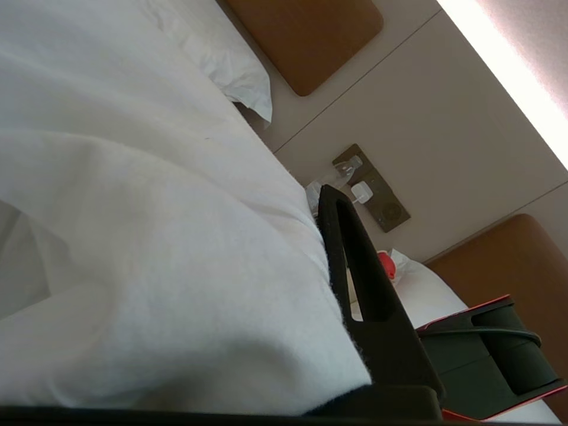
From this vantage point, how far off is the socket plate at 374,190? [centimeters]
113.4 centimeters.

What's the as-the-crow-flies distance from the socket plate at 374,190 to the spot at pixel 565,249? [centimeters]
49.6 centimeters.

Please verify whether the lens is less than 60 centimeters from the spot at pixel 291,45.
No.

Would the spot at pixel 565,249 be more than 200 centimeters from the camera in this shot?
No.

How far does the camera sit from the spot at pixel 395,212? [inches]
44.1 inches.

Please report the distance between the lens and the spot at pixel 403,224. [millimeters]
1119 millimeters.

